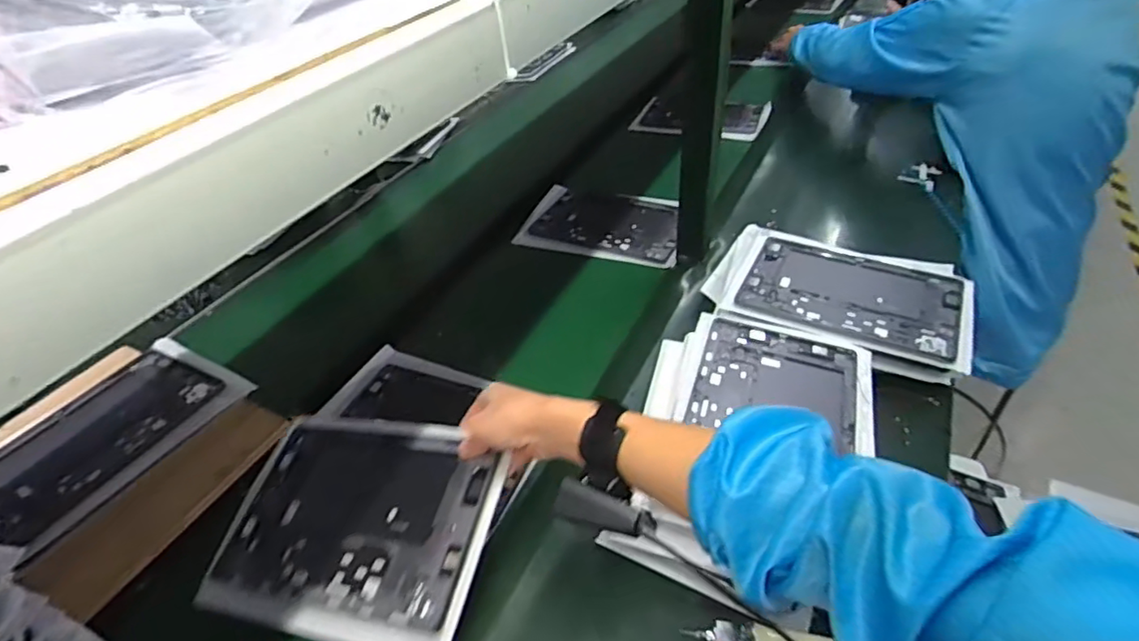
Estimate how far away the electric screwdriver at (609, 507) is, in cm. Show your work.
Opposite edges: (558, 490), (656, 529)
Real size across the line of sight ≈ 8.2 cm
Size in pixels = √((656 − 558)² + (529 − 490)²) = 105 px
Focal length ≈ 600 px
Distance from the camera = focal length × real size / size in pixels = 600 × 8.2 / 105 = 46.9 cm
